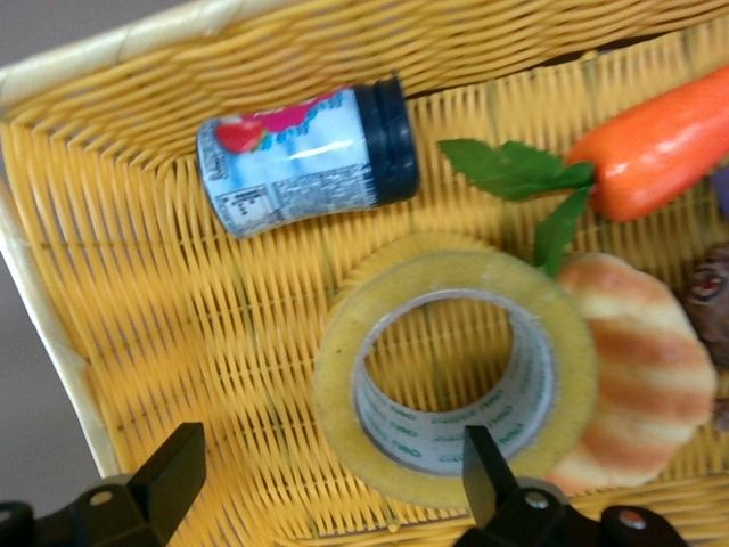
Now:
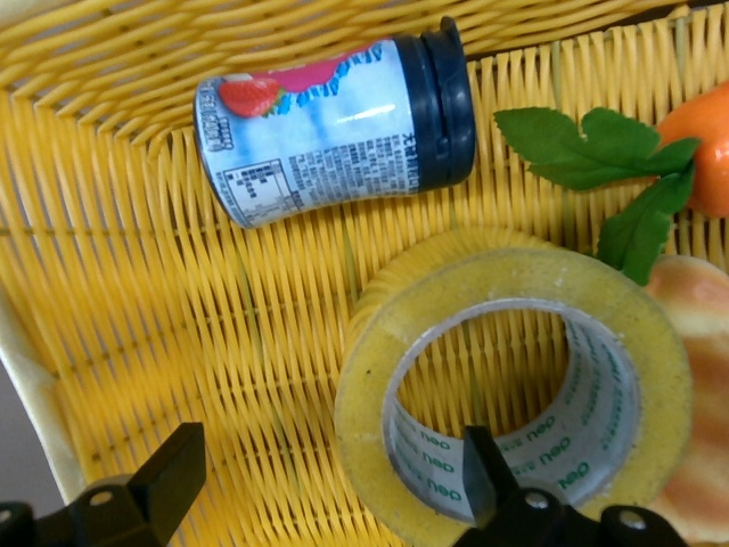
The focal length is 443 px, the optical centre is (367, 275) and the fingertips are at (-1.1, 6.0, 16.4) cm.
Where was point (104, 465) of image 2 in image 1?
[127, 435]
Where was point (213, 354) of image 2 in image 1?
[214, 345]
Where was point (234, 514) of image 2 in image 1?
[234, 482]
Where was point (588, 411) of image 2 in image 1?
[524, 382]
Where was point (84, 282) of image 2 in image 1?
[108, 285]
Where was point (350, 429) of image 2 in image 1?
[326, 397]
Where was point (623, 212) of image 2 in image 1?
[549, 217]
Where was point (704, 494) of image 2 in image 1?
[616, 445]
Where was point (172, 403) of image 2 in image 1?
[180, 387]
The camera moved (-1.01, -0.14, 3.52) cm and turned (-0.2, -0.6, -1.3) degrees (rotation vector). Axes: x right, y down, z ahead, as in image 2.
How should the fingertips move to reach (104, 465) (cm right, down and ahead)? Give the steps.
In image 1: (127, 435)
Lens distortion: small
Without the rotation = (127, 435) rotated by (0.2, 0.6, 1.3) degrees = (130, 427)
Disparity in y = 427 - 465 = -38 px
Pixels from centre = 427 - 275 = 152 px
Depth = (focal length · move down - pixels from centre · move ahead) / disparity = (443 · (-0.14) - 152 · 3.52) / (-38) = (-62.02 - 535.04) / (-38) = -597.06 / (-38) = 15.7 cm
Right of the camera ≈ -9.5 cm
Down from the camera ≈ 6.8 cm
From the fingertips = (right, down, depth) - fingertips = (-9.5, 6.8, 15.7) - (-1.1, 6.0, 16.4) = (-8.4, 0.8, -0.7) cm
Between the fingers? no
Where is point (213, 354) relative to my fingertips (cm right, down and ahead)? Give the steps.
In image 1: (214, 345)
Lens distortion: small, but the point shifts too little to triangulate reliably
Depth by eye ≈ 19.2 cm
Right of the camera = (x - centre x) · depth / focal length = (213 - 367) · 19.2 / 443 = -6.7 cm
Down from the camera = (y - centre y) · depth / focal length = (354 - 275) · 19.2 / 443 = 3.4 cm
From the fingertips = (right, down, depth) - fingertips = (-6.7, 3.4, 19.2) - (-1.1, 6.0, 16.4) = (-5.6, -2.6, 2.8) cm
Between the fingers? no
